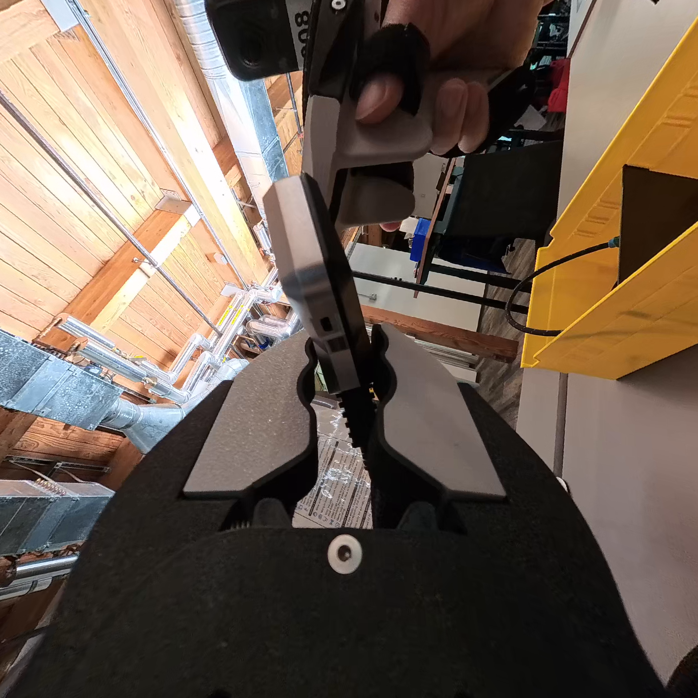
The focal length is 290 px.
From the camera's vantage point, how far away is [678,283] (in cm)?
21.3

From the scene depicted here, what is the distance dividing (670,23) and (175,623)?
1018 millimetres

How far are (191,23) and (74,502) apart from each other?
9.977ft

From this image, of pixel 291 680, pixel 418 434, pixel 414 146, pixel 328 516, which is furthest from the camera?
pixel 328 516

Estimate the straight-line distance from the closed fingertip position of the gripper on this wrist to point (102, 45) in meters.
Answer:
2.653

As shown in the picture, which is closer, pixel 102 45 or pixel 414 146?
pixel 414 146

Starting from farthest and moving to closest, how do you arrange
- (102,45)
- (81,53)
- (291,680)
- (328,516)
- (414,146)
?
1. (81,53)
2. (102,45)
3. (328,516)
4. (414,146)
5. (291,680)

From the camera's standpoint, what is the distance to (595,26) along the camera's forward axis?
103.4cm

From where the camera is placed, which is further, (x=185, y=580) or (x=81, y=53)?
(x=81, y=53)

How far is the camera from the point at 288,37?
0.609 feet

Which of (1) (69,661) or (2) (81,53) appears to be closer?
(1) (69,661)

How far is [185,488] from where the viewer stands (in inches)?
2.47

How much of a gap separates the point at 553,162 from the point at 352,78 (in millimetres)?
1528

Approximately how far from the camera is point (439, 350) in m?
4.996

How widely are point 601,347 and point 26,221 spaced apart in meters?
2.856

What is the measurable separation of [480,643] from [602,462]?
41.7 centimetres

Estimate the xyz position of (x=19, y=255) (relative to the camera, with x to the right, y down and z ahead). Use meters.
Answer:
(-2.073, -0.587, 1.842)

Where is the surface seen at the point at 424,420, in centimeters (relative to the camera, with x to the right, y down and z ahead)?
(2.1, 2.0, 8.0)

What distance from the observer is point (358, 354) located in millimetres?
101

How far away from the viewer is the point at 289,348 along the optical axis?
0.109 metres

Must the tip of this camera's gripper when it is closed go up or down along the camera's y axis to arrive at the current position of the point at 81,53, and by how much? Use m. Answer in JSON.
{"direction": "up", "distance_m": 1.802}

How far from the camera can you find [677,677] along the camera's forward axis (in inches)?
7.11

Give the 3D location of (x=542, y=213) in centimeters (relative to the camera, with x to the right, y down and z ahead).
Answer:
(78.8, -55.1, 119.2)

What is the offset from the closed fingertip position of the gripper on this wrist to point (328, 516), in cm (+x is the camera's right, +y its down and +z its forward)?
(-2.9, 26.1, 29.8)

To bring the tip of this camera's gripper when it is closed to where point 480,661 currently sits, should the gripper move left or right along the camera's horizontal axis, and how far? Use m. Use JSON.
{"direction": "right", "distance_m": 0.019}

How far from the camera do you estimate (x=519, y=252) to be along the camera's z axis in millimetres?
4036

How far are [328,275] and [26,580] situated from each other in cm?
284.9
